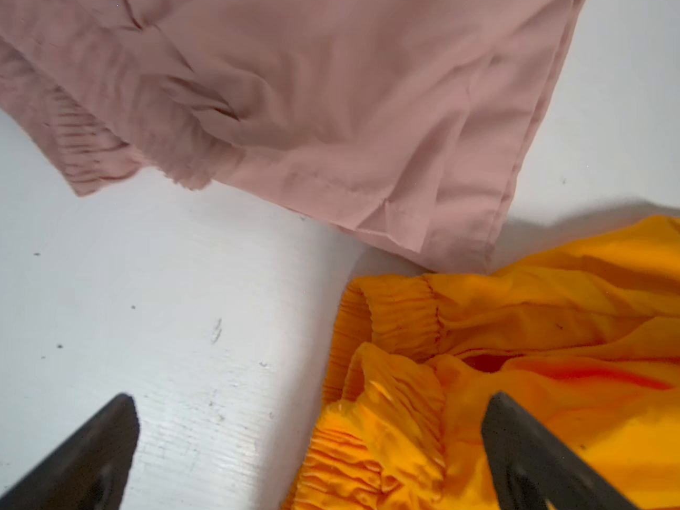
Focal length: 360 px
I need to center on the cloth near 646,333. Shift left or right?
right
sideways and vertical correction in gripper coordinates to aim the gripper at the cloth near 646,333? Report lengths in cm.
18.8 to the right / 5.8 down
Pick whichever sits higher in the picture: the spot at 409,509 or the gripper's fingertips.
the gripper's fingertips
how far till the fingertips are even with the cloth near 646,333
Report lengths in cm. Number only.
8.3
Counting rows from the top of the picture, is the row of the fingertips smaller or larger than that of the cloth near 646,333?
larger
